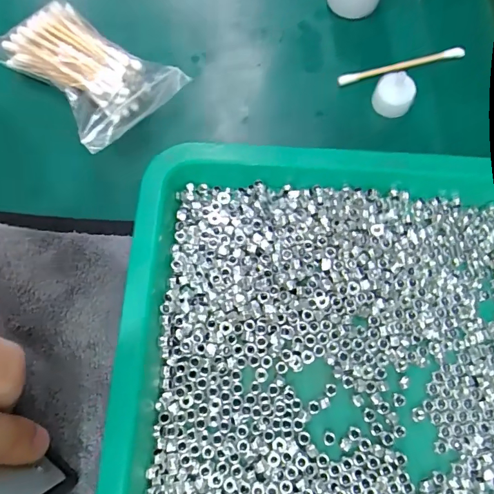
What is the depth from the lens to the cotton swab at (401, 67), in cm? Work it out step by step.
Edge pixels: (336, 81), (464, 51)
Actual size parallel to the image plane ~ 7.3 cm
Size in pixels = sqrt((464 - 336)**2 + (81 - 51)**2) = 131 px
Focal length ~ 420 px
Distance = focal length * actual size / size in pixels = 420 * 7.3 / 131 = 23.4 cm
